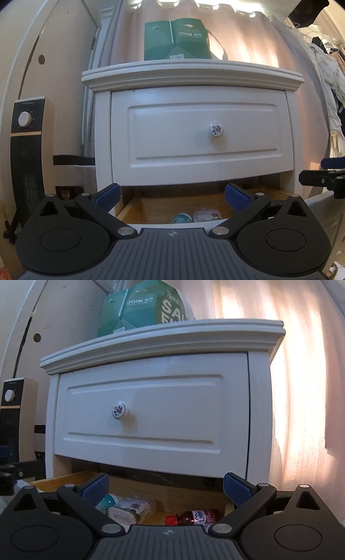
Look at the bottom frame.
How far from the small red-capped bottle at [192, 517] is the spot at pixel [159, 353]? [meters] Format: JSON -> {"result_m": 0.274}
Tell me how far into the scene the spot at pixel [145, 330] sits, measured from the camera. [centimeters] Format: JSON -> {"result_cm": 28.2}
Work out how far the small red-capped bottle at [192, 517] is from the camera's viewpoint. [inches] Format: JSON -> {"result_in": 10.9}
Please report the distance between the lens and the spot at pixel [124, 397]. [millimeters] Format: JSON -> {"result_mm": 317}
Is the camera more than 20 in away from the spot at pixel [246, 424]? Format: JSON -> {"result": false}
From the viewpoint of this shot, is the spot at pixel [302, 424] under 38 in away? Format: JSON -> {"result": true}
